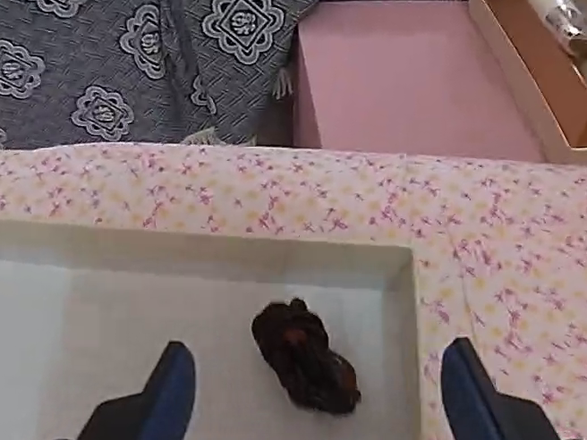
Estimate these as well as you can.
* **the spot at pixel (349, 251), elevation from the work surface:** 2.8 centimetres
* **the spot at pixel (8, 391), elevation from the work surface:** 0.0 centimetres
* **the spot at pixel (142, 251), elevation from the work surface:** 1.8 centimetres
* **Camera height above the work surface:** 20.6 centimetres
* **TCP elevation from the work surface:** 8.1 centimetres
